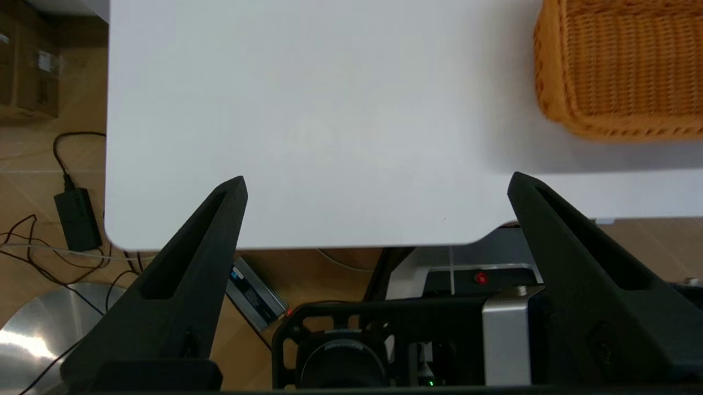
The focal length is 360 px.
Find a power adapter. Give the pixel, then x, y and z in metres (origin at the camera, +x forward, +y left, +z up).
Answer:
(76, 218), at (1.051, 0.840, -0.049)

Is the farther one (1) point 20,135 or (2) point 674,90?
(1) point 20,135

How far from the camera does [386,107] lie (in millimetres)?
402

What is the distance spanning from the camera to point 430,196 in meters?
0.40

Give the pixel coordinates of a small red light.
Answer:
(481, 278)

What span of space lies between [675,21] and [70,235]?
141.9cm

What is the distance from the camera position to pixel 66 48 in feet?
3.52

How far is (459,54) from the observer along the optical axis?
1.340 ft

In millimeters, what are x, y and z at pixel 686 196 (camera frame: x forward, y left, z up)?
(412, -387, 7)

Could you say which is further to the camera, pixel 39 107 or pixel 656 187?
pixel 39 107

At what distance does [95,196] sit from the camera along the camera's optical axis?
3.478 ft

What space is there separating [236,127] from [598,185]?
421 mm

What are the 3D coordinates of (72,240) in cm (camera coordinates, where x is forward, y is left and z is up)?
(104.9, 85.2, -11.3)

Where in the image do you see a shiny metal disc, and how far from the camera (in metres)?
(49, 329), 1.027 metres

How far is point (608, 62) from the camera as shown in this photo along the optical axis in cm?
40.7

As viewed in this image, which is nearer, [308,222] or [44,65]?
[308,222]

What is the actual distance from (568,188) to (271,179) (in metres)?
0.34

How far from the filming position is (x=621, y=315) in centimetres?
7.2

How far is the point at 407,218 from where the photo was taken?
0.40 meters

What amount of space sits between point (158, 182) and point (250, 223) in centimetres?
11.1
